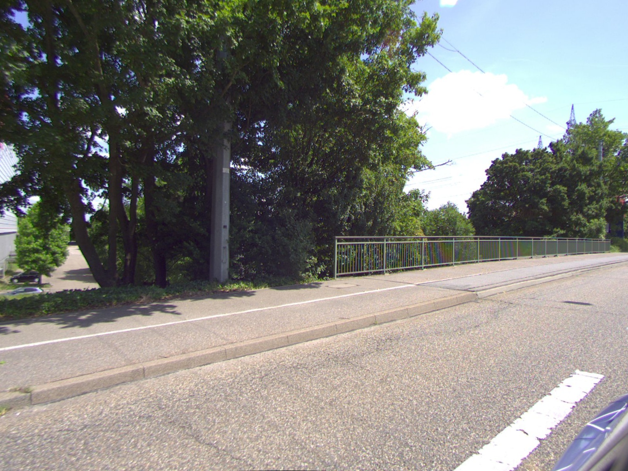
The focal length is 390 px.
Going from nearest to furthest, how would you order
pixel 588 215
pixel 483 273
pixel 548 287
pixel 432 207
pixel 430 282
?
pixel 430 282 < pixel 548 287 < pixel 483 273 < pixel 432 207 < pixel 588 215

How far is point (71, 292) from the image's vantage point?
7586 millimetres

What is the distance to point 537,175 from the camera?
41.7m

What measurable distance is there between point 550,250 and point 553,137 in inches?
965

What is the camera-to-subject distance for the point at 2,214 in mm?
11013

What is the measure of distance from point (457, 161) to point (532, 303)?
11.3m

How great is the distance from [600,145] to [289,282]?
5070 cm

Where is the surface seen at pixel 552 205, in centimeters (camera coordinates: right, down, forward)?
(2369, -293, 4064)

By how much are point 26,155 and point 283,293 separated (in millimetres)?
5511

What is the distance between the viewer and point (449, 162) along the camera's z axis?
1847 centimetres

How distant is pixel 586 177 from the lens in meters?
42.7

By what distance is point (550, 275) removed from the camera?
44.9 ft

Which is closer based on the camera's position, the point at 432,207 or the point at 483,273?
the point at 483,273

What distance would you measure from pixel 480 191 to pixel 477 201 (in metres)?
2.82

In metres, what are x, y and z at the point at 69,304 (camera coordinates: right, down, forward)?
(-4.32, 1.18, 6.59)

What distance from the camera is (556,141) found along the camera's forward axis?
44.0 meters

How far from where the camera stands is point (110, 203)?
9.82 meters

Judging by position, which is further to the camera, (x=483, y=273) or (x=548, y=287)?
(x=483, y=273)

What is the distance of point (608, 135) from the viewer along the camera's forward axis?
45652 mm

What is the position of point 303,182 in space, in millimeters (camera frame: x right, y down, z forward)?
(-411, -1813, 13925)

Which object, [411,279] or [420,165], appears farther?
[420,165]

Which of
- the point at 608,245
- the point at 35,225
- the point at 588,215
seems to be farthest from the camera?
the point at 588,215

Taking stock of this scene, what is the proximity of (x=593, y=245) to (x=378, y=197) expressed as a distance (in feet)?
94.2
